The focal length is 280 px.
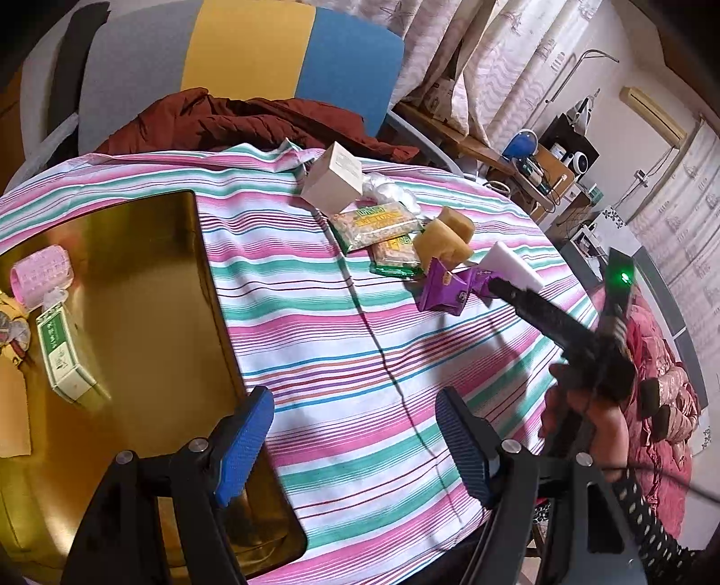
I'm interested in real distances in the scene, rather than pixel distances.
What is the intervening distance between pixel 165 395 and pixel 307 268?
0.166 m

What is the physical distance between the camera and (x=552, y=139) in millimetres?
1521

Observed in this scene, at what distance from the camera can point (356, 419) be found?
19.0 cm

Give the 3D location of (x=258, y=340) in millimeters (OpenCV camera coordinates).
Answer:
(-73, 20, 202)

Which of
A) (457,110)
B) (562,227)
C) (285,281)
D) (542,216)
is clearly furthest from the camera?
(562,227)

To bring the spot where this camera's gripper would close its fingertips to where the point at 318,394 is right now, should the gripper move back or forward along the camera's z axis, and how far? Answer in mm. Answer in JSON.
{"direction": "forward", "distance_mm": 61}

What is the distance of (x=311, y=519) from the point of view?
5.50 inches

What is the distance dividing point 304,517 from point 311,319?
0.491 feet

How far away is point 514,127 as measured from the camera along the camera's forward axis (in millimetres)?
1228

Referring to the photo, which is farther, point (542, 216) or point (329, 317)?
point (542, 216)

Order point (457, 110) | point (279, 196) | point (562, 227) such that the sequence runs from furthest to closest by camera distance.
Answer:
1. point (562, 227)
2. point (457, 110)
3. point (279, 196)

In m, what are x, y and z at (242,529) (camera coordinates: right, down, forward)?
(-0.070, 0.135, 0.123)

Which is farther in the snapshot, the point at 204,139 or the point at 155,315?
the point at 204,139

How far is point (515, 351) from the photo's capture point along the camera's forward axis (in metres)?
0.303

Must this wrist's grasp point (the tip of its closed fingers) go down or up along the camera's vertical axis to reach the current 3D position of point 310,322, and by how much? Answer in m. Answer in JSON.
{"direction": "up", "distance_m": 0.028}

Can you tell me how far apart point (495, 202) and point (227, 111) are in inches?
26.71

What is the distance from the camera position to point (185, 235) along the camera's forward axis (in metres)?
0.219

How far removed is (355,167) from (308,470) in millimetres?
330

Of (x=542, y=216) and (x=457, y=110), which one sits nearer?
(x=457, y=110)

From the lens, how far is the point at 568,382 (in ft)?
0.562

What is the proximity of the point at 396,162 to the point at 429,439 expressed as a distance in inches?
23.33

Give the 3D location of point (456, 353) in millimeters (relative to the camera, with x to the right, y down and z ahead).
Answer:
(104, 40, 263)

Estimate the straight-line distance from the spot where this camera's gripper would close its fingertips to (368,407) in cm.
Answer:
7.7

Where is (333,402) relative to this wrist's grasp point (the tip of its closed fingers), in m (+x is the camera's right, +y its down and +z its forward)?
(-0.014, 0.030, 0.061)

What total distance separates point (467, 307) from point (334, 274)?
0.169 meters

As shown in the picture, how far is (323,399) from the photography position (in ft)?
0.625

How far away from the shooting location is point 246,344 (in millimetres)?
197
